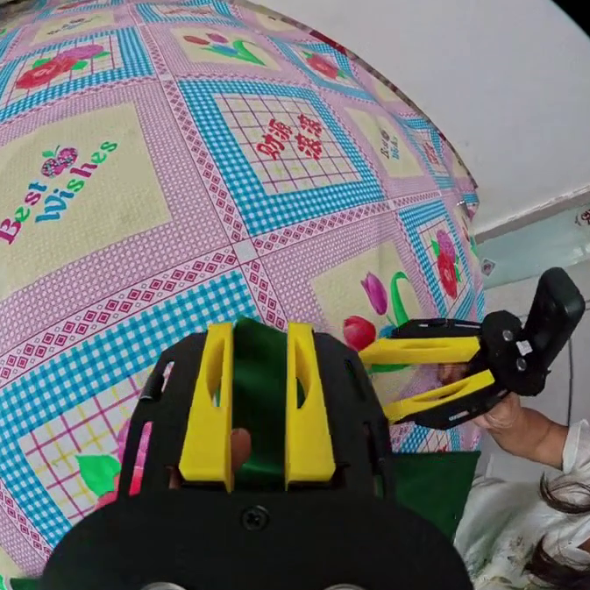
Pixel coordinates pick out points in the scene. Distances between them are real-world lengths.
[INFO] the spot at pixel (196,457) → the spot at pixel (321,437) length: 3.8 centimeters
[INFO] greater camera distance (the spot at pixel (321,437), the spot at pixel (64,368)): the spot at pixel (64,368)
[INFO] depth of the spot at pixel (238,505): 4.2 centimeters
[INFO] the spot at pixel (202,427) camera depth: 6.5 centimeters
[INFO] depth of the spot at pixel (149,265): 14.2 centimeters
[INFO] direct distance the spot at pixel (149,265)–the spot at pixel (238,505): 14.7 centimeters
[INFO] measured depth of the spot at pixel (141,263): 14.0 centimeters
